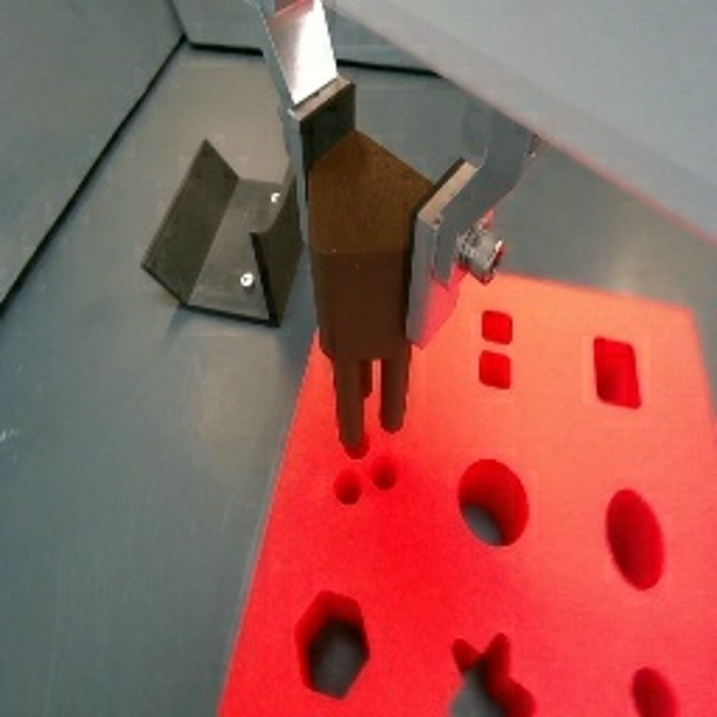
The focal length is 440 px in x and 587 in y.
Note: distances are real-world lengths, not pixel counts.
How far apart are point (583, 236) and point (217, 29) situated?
1.473 ft

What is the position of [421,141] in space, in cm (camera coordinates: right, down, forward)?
(7.1, -16.3, 43.7)

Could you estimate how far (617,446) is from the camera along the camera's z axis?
0.772 ft

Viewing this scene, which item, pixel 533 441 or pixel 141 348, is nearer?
pixel 533 441

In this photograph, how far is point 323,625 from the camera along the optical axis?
0.242m

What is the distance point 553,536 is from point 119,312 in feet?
1.110

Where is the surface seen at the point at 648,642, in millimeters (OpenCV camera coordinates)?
(134, 96, 194)

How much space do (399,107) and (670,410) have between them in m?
0.338

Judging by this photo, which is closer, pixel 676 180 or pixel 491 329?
pixel 676 180

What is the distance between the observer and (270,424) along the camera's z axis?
30.8 cm

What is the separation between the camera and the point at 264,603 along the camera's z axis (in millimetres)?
208

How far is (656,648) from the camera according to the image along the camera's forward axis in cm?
19.3

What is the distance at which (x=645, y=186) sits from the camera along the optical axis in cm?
6.4

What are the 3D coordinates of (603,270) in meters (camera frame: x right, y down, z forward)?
(0.207, -0.054, 0.355)

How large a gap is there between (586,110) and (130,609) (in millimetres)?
291

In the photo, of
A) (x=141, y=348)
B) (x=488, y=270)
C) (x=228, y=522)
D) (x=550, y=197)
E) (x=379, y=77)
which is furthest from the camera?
(x=379, y=77)

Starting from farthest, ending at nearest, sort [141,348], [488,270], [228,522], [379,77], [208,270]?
[379,77] > [208,270] > [141,348] > [228,522] > [488,270]

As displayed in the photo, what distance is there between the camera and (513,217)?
0.385m

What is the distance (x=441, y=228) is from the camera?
0.374 ft

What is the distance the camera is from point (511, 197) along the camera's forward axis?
1.303 feet

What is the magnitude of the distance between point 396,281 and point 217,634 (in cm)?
20.2

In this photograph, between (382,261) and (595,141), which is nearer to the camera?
(595,141)

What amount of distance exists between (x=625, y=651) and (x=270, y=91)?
488 mm
